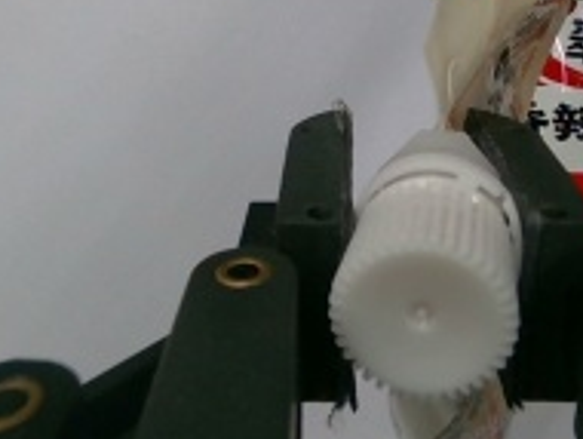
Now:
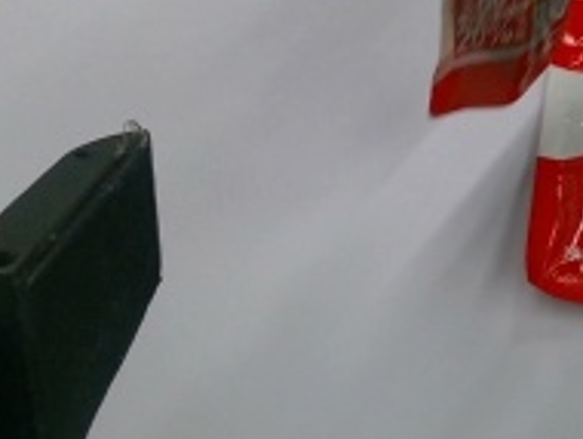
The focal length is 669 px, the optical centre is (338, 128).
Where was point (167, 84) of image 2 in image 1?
[81, 159]
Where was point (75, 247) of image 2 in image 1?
on the gripper
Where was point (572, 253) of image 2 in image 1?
hidden
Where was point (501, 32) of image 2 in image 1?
moved
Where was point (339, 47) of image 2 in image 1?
[243, 94]
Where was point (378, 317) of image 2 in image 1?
hidden
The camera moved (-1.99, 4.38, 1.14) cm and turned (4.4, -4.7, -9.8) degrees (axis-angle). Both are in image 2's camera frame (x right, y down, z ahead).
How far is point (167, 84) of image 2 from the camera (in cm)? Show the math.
Match in image 1: (81, 159)
Lens distortion: small
With the camera's turn undone = (81, 159) rotated by (-4.4, 4.7, 9.8) degrees = (135, 170)
Shift in y = 170 - 84 = 86 px
Pixels from centre = 170 - 128 = 42 px
Depth = (focal length * move down - pixels from centre * move ahead) / shift = (669 * 4.38 - 42 * 1.14) / 86 = (2930.22 - 47.88) / 86 = 2882.34 / 86 = 33.5 cm
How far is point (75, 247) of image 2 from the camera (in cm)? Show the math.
Match in image 1: it moves with the camera, so can't triangulate
Estimated depth ~ 7.3 cm
